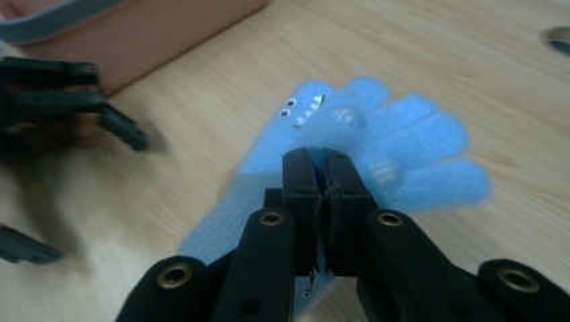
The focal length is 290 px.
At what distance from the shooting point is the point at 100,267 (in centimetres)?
19.6

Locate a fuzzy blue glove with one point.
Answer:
(410, 150)

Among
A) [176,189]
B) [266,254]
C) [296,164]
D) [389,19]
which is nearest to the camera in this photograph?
[266,254]

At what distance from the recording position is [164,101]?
0.898ft

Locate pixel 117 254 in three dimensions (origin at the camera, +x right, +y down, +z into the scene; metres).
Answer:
(-0.115, 0.065, 0.200)

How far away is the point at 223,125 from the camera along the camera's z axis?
253mm

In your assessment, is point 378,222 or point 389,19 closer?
point 378,222

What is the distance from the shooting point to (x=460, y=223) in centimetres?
19.3

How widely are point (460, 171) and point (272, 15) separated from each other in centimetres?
25.6

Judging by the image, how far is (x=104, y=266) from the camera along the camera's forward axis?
196 millimetres

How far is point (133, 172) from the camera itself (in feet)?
0.768

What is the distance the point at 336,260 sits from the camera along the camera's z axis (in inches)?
3.11

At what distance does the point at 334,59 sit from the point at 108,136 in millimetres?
220

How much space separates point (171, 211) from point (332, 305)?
0.128 metres

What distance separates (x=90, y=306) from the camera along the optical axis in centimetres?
18.3

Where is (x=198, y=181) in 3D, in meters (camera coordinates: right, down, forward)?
(-0.066, 0.016, 0.225)

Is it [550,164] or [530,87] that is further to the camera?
[530,87]

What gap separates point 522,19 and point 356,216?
13.93 inches
